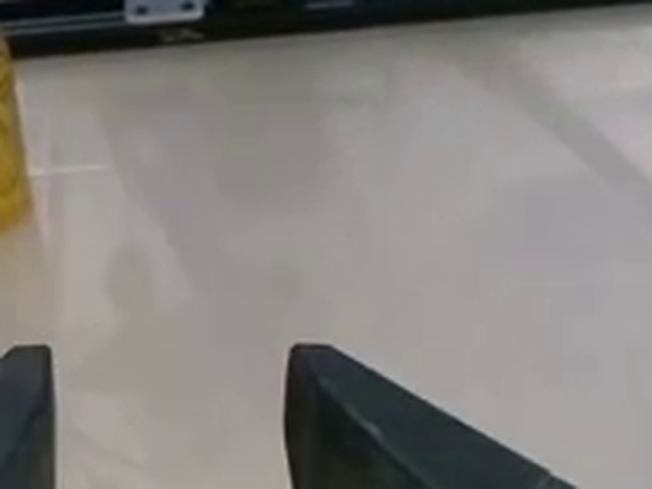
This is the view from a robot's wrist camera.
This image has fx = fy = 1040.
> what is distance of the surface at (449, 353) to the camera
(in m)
0.469 m from the camera.
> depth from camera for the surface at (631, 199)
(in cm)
The depth is 55.9 cm.
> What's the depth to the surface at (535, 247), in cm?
About 52.7 cm.
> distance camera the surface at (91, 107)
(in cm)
The surface at (91, 107) sits about 61.8 cm away.
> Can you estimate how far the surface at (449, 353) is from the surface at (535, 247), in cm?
Somewhere around 8.6 cm.
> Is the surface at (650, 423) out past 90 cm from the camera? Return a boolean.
false
